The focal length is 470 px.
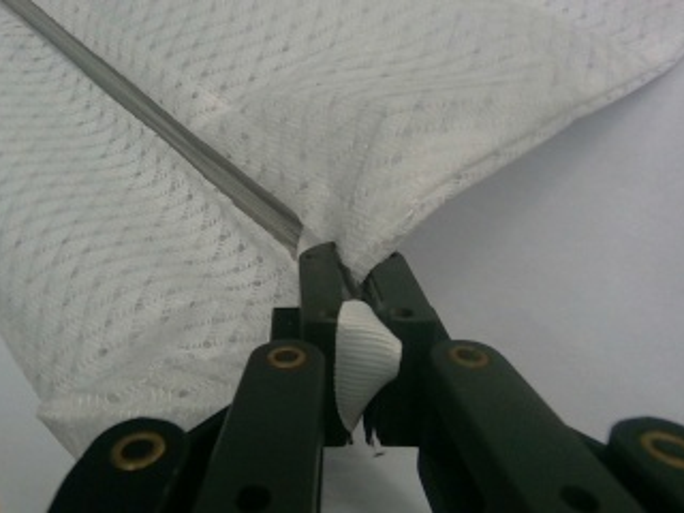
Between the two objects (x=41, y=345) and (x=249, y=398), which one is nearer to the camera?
(x=249, y=398)

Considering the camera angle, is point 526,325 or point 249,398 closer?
point 249,398

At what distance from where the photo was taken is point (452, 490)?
0.224ft

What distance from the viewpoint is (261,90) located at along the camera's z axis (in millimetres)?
173

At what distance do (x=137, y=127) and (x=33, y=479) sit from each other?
5.04 inches

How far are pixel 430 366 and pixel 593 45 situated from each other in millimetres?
158

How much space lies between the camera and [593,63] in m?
0.172

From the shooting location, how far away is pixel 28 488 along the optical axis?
0.131 metres

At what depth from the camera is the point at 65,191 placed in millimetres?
164

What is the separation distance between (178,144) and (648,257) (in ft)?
0.543

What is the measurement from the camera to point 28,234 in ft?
0.508

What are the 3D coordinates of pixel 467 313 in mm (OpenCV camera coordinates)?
(39, 18, 148)

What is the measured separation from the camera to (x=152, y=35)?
0.191 metres

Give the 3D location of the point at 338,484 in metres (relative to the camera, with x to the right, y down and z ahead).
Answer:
(-0.001, 0.063, 0.128)

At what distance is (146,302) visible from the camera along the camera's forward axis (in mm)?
129

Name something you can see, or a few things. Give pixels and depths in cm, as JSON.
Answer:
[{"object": "zipper", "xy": [165, 127], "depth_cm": 17.6}]

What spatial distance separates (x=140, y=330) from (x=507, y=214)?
0.122 metres
